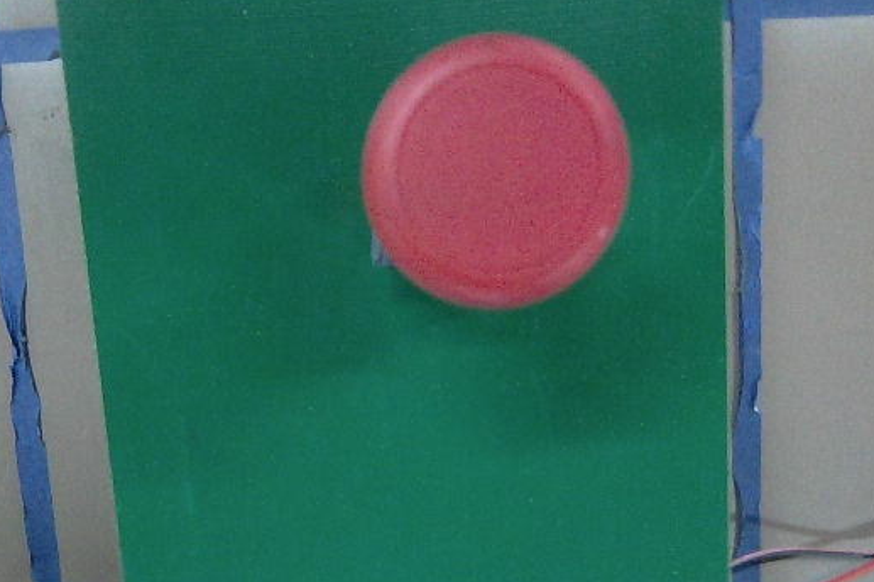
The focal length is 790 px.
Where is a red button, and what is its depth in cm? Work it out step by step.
Location: (496, 154)
Endpoints: (496, 34), (496, 307)
Size in pixels = 307 - 34 = 273 px
Actual size ≈ 5.6 cm
Depth = focal length * actual size / size in pixels = 790 * 5.6 / 273 = 16.2 cm
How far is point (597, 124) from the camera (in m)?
0.161
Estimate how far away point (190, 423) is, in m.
0.185
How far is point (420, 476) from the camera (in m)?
0.189
